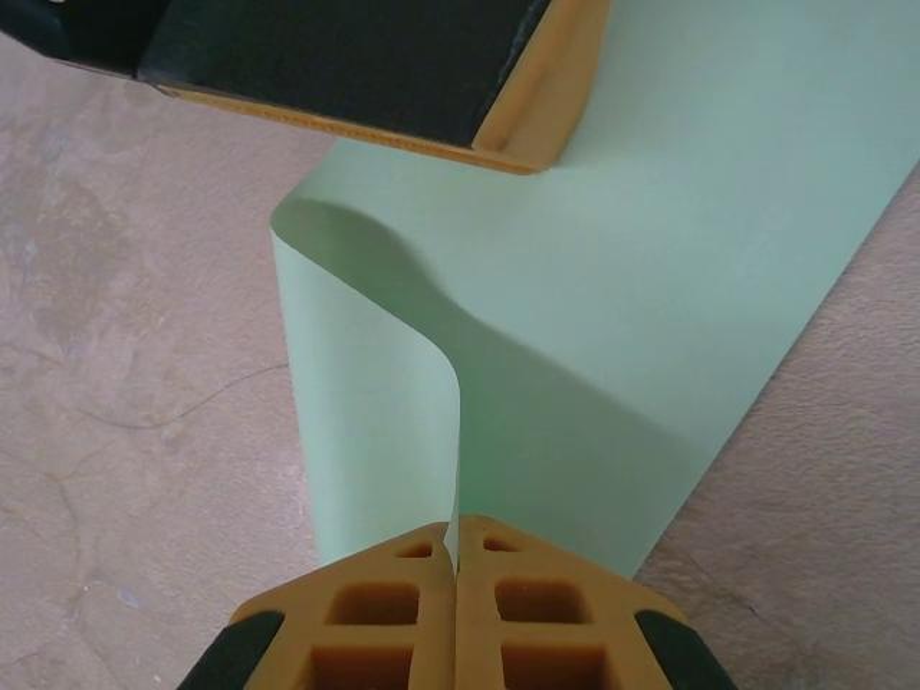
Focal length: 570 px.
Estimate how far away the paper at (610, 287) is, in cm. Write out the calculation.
Real size ~ 10.5 cm
Edge pixels: (281, 287), (830, 287)
Size in the image = 830 - 281 = 549 px
Distance = focal length * real size / size in the image = 570 * 10.5 / 549 = 10.9 cm
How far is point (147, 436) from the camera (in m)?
0.143
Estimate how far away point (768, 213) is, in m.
0.091
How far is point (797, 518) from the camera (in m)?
0.086
